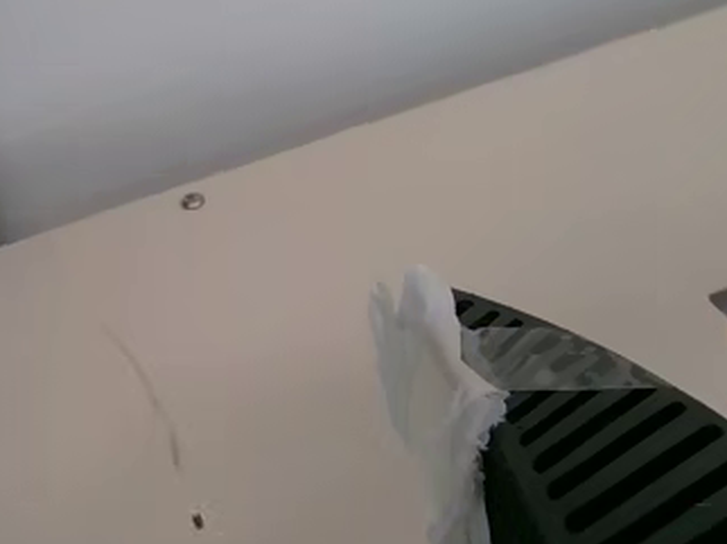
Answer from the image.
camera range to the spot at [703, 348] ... 37.1 centimetres
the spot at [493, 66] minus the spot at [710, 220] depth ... 14.2 centimetres
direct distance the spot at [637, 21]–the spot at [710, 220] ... 20.8 centimetres
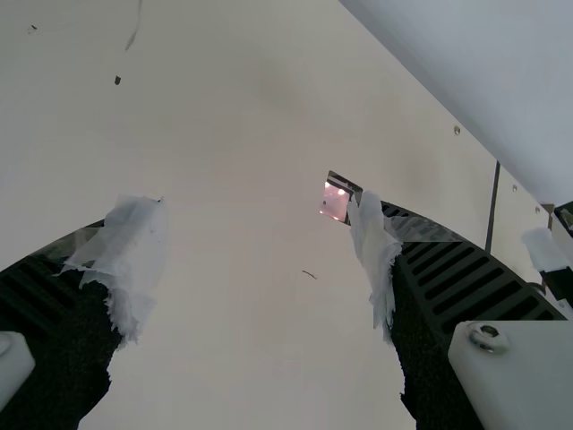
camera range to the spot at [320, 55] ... 38.8 centimetres
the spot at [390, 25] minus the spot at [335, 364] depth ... 7.4 centimetres
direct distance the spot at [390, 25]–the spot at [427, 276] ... 48.1 centimetres
